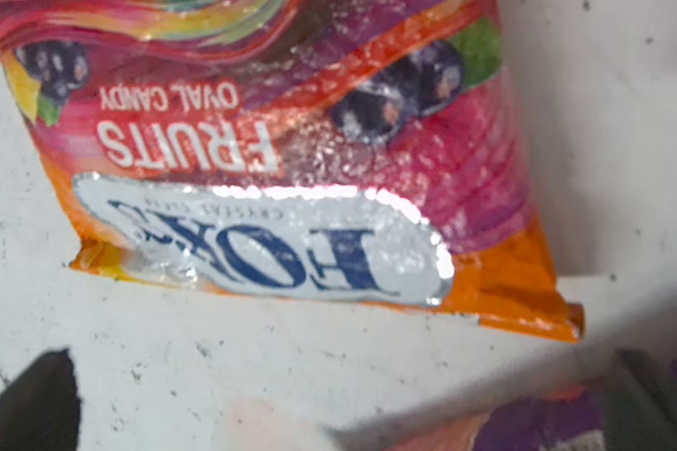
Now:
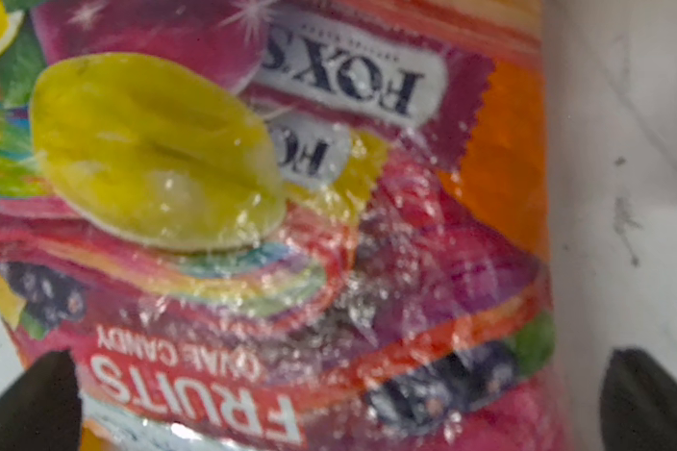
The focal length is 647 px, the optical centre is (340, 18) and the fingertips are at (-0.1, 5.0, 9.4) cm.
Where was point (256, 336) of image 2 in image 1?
[231, 63]
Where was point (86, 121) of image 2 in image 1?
out of view
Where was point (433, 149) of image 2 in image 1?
out of view
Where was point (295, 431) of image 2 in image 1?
[272, 158]
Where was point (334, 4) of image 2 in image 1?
out of view
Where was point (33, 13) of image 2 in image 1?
out of view
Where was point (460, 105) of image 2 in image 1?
out of view
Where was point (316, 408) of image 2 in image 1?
[288, 129]
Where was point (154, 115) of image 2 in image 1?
out of view
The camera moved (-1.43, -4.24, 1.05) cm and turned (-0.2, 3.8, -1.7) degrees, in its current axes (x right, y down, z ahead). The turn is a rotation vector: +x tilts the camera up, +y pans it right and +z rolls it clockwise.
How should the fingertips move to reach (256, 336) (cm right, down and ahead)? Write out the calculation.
Match in image 1: (231, 63)
Lens distortion: small
Without the rotation = (231, 63) rotated by (0.2, -3.8, 1.7) degrees = (185, 57)
Disparity in y = 57 - 336 = -279 px
Pixels from centre = 57 - 18 = 39 px
Depth = (focal length * move down - pixels from centre * move ahead) / disparity = (647 * (-4.24) - 39 * 1.05) / (-279) = (-2743.28 - 40.95) / (-279) = -2784.23 / (-279) = 10.0 cm
Right of the camera: about -1.3 cm
Down from the camera: about 4.5 cm
Offset = (right, down, depth) - fingertips = (-1.3, 4.5, 10.0) - (-0.1, 5.0, 9.4) = (-1.2, -0.5, 0.6) cm
Between the fingers? maybe
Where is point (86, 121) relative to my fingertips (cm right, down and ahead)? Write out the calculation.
Match in image 1: out of view, so can't triangulate
Depth: about 11.1 cm
Right of the camera: about -4.4 cm
Down from the camera: about 1.6 cm
Offset = (right, down, depth) - fingertips = (-4.4, 1.6, 11.1) - (-0.1, 5.0, 9.4) = (-4.3, -3.4, 1.7) cm
Between the fingers? no
